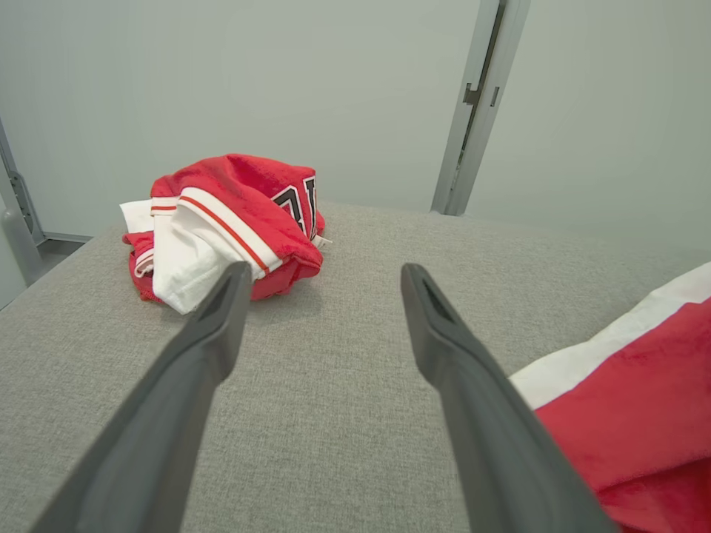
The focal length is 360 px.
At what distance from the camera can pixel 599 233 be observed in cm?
82.5

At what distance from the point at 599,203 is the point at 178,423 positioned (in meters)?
0.921

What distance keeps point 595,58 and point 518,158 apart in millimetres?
199

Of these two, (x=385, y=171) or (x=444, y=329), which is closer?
(x=444, y=329)

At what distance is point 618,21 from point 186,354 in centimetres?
83.9

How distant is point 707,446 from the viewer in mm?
201

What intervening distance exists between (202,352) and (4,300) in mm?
814

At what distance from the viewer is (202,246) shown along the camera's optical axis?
0.815 feet

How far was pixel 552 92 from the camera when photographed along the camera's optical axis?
67.5 cm

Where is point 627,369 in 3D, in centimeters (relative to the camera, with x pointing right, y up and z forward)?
(17.2, -6.5, 24.5)

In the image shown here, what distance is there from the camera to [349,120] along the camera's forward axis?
2.293ft

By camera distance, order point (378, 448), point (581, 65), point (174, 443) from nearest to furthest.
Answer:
point (174, 443)
point (378, 448)
point (581, 65)

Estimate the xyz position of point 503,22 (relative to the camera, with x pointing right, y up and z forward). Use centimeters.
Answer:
(25.2, 41.7, 62.0)

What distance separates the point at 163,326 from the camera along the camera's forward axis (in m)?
0.252

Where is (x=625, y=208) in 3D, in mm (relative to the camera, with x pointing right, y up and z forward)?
(561, 122, 798)

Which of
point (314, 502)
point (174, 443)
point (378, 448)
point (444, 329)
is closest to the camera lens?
point (174, 443)

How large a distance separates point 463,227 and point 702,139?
0.622 meters

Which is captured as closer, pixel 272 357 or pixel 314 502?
pixel 314 502

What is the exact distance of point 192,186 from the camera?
0.892 ft

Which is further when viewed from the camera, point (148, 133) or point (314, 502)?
point (148, 133)

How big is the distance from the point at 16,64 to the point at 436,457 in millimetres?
980

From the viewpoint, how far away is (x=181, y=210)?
269 millimetres

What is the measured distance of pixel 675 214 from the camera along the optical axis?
0.803 metres
